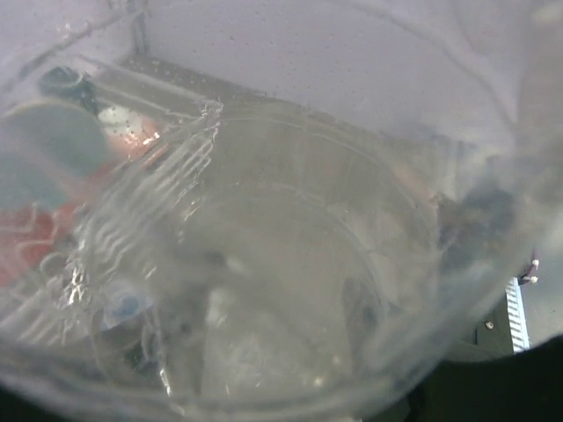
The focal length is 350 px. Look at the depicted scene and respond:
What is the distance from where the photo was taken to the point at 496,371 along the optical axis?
0.031 m

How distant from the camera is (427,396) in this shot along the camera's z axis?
0.030 m

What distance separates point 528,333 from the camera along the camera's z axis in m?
0.428

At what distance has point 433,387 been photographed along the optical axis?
0.099ft
